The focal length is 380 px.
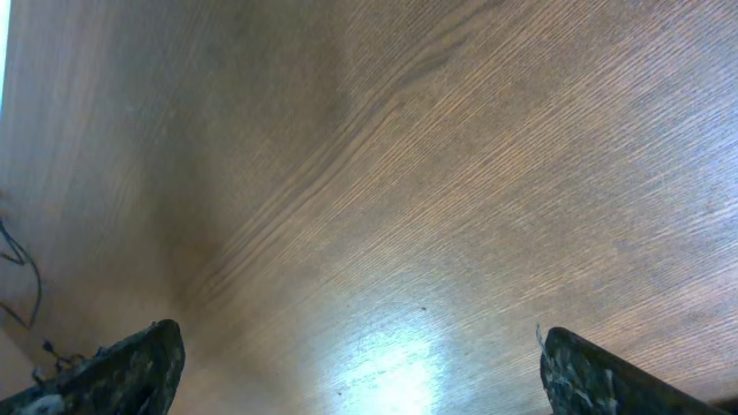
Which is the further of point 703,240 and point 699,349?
point 699,349

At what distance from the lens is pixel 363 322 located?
38.5cm

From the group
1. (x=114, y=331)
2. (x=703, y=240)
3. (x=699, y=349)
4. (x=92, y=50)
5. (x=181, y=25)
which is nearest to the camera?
(x=703, y=240)

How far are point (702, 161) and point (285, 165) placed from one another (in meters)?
0.31

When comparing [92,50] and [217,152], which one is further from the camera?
[92,50]

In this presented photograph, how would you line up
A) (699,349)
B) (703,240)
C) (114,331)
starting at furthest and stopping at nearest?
1. (114,331)
2. (699,349)
3. (703,240)

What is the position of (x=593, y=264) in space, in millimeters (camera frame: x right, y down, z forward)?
(164, 42, 268)

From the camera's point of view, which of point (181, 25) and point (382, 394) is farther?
point (382, 394)

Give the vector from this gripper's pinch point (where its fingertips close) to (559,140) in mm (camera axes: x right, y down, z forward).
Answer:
(129, -79, 153)

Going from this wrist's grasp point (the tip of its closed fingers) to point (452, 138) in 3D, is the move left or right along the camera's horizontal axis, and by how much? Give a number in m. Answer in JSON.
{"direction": "right", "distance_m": 0.065}

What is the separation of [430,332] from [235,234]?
0.23 m

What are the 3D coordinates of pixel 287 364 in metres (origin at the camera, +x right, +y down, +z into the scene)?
(-0.098, 0.199, 0.468)

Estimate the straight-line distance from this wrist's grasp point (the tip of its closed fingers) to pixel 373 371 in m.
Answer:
0.34

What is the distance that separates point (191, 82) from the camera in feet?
1.20

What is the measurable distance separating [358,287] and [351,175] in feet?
0.38

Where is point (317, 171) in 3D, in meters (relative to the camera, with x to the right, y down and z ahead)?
(-0.044, -0.032, 0.340)

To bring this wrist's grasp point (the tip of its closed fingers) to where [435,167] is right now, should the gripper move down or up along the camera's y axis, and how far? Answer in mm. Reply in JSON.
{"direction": "up", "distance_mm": 65}

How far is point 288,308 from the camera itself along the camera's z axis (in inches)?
16.82

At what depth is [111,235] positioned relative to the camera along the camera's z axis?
53.8cm

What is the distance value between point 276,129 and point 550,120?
0.742ft

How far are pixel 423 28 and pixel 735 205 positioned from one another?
221 millimetres

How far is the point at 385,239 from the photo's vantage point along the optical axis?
33.6cm

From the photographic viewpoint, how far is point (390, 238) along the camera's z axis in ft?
1.09

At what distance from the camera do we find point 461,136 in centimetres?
27.4

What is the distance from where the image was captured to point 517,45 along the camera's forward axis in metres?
0.24

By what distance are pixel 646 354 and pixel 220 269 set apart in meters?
0.43

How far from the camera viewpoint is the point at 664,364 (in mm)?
273
